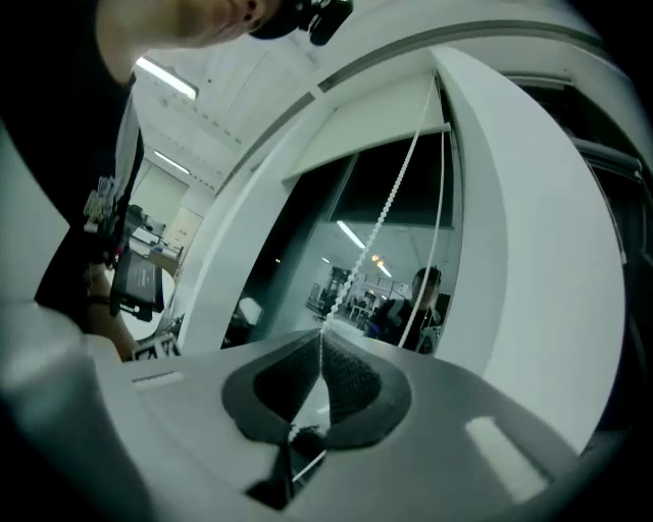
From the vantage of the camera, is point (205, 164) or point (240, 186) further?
point (205, 164)

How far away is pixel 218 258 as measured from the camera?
1.873 feet

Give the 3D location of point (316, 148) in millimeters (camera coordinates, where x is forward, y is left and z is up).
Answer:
(690, 47, 552)

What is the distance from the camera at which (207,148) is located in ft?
7.38

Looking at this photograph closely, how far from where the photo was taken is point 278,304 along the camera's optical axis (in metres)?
0.83

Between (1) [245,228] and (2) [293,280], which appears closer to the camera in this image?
(1) [245,228]

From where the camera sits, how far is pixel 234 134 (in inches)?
70.65

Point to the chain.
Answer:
[386,209]

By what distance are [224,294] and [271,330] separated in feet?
1.14

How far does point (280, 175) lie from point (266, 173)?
7.1 centimetres

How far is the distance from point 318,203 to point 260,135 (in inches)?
56.60

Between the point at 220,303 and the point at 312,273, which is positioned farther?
the point at 312,273

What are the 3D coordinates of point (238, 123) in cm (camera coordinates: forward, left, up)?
(157.6, 123.3, 186.0)

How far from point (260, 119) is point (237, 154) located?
35.03 inches

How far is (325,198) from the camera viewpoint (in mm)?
992

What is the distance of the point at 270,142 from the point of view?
1.51 meters

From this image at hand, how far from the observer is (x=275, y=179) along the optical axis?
27.66 inches

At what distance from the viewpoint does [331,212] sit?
94.9 centimetres
